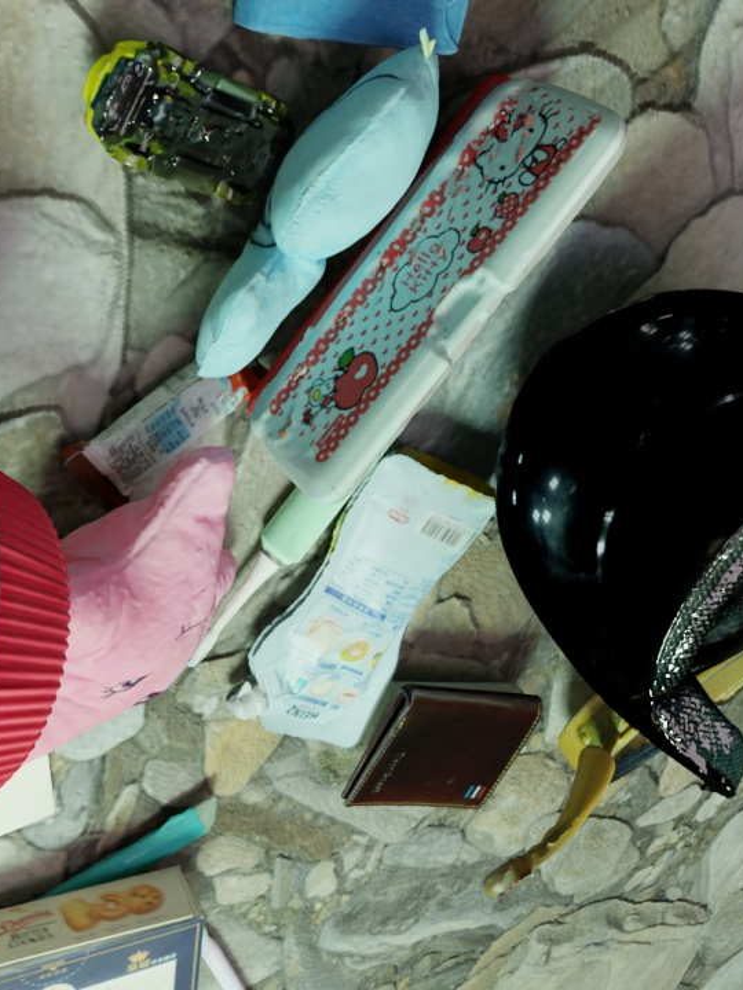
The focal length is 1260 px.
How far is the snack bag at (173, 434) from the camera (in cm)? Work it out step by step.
Edge pixels: (83, 487), (258, 365)
Actual span parallel to the image plane ≈ 10.0 cm
Apparent span = √((258 - 83)² + (487 - 365)²) = 213 px
Distance from the camera = focal length × actual span / apparent span = 1260 × 10.0 / 213 = 59.2 cm
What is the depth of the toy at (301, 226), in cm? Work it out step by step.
Edge pixels: (437, 72), (199, 332)
Actual span parallel to the image plane ≈ 15.1 cm
Apparent span = √((437 - 199)² + (332 - 72)²) = 352 px
Distance from the camera = focal length × actual span / apparent span = 1260 × 15.1 / 352 = 54.1 cm
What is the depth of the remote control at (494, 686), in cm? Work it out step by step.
Edge pixels: (361, 739), (519, 686)
Actual span parallel to the image plane ≈ 11.1 cm
Apparent span = √((519 - 361)² + (739 - 686)²) = 167 px
Distance from the camera = focal length × actual span / apparent span = 1260 × 11.1 / 167 = 83.7 cm
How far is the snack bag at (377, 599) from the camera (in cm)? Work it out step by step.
Edge pixels: (438, 464), (281, 733)
Actual span parallel to the image plane ≈ 18.0 cm
Apparent span = √((438 - 281)² + (733 - 464)²) = 311 px
Distance from the camera = focal length × actual span / apparent span = 1260 × 18.0 / 311 = 72.9 cm
